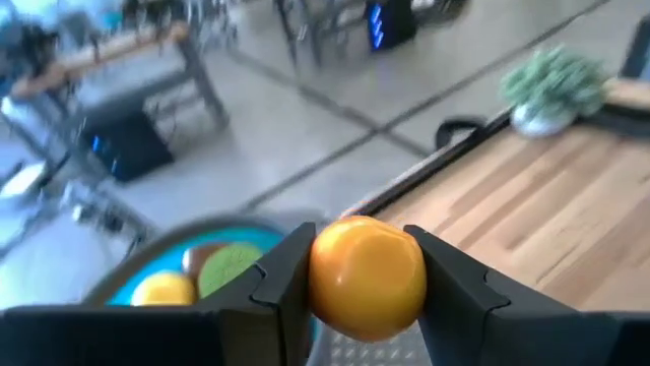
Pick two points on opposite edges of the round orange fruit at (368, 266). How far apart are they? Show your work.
Real size ≈ 3.0 cm
Edge pixels: (368, 217), (368, 342)
Size in pixels = 342 - 217 = 125 px
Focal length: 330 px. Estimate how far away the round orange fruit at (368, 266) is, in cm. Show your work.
Distance = focal length × real size / size in pixels = 330 × 3.0 / 125 = 7.9 cm
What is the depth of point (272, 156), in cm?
245.8
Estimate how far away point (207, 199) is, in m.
2.181
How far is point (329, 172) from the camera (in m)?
2.187
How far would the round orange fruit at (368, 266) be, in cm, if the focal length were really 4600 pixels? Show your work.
Distance = focal length × real size / size in pixels = 4600 × 3.0 / 125 = 110.4 cm
